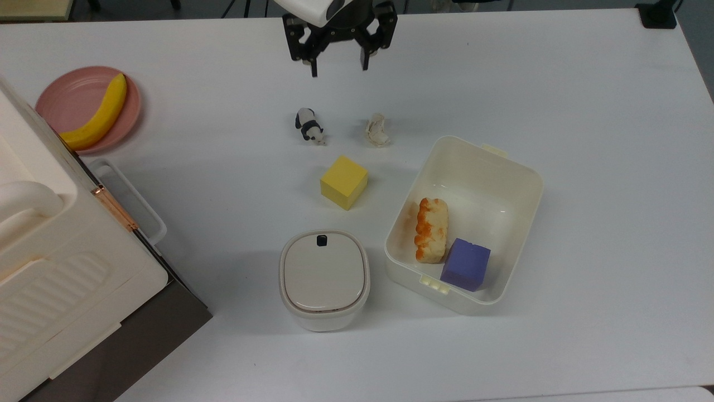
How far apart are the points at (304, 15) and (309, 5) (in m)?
0.012
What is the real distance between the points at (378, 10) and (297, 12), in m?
0.152
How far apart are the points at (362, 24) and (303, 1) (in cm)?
14.1
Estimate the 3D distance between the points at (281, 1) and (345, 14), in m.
0.085
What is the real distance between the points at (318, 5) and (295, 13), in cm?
2.8
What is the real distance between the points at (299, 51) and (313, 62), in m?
0.033
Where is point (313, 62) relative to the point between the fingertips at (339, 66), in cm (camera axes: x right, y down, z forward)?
-3.3, 0.5, -3.8
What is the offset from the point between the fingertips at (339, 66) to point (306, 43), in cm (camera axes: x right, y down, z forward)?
-4.2, -1.6, -4.9
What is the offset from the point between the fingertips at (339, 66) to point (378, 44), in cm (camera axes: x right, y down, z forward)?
5.4, -1.9, -3.9
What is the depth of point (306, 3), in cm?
49.1
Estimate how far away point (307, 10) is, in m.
0.492
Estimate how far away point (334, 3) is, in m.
0.501
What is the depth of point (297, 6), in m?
0.494
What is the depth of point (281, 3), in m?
0.503
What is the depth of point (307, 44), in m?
0.657
